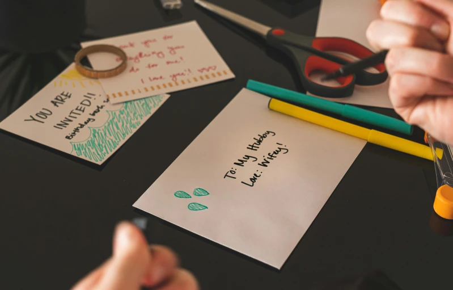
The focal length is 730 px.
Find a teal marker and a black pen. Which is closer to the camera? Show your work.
Teal marker: pixel (332, 106), depth ≈ 67.2 cm
Black pen: pixel (358, 66), depth ≈ 56.3 cm
Depths: 56.3 < 67.2
Closer: black pen
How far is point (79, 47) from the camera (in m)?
0.74
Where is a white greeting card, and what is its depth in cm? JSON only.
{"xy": [253, 179], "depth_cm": 61.3}
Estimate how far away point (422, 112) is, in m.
0.57
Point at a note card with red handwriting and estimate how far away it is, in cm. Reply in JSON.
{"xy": [161, 62], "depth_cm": 73.3}
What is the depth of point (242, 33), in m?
0.78
